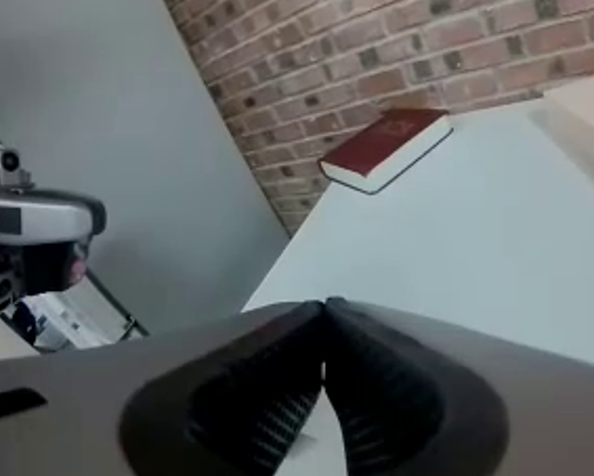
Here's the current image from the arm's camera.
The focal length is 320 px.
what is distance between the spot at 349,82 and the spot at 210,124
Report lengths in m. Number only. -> 0.395
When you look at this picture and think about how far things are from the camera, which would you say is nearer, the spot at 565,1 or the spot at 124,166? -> spot at 565,1
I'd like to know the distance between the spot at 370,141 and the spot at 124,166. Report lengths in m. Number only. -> 0.524
